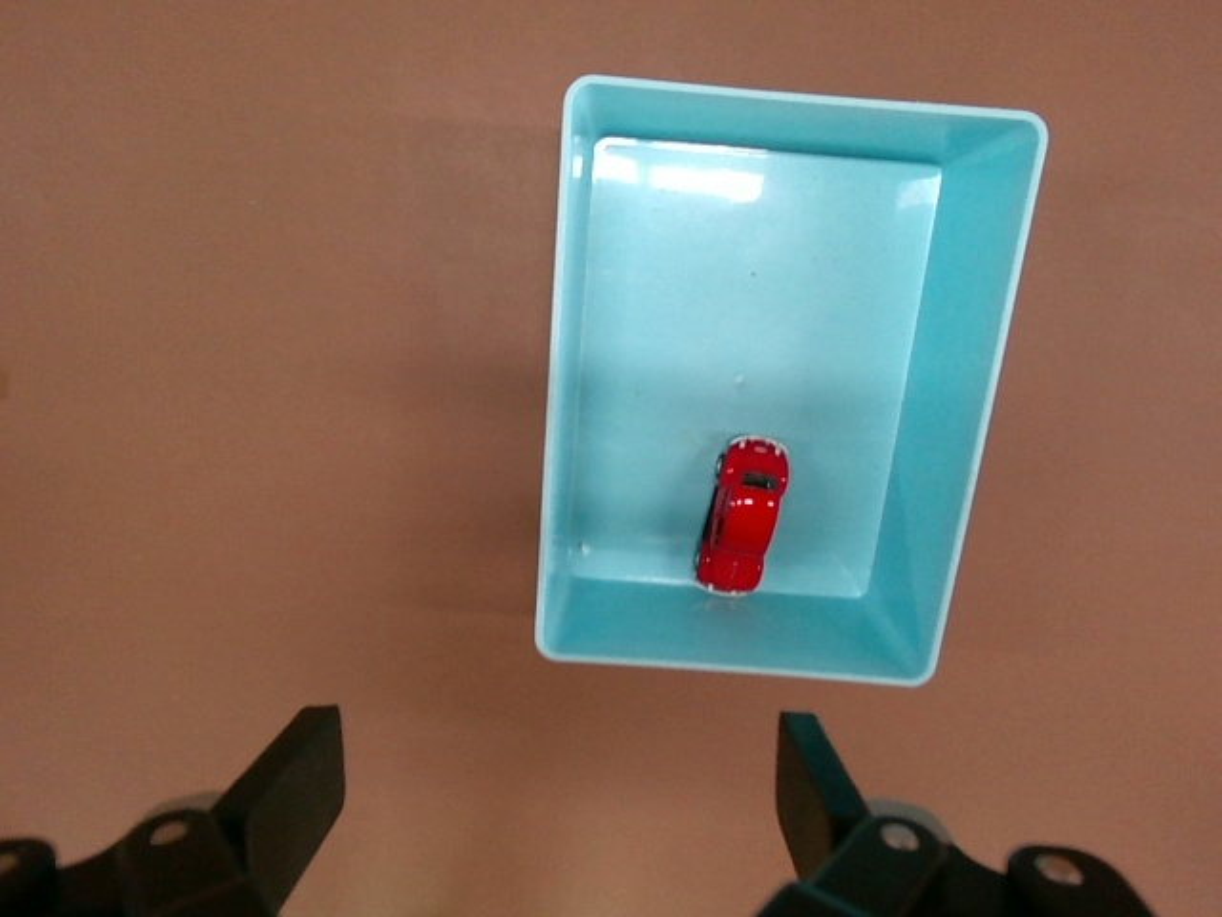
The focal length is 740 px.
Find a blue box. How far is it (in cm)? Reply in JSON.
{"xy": [787, 268], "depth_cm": 47.9}
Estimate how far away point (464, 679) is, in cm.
55.9
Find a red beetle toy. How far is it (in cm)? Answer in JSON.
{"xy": [753, 467], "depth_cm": 48.1}
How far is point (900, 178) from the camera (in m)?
0.46
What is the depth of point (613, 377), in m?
0.50
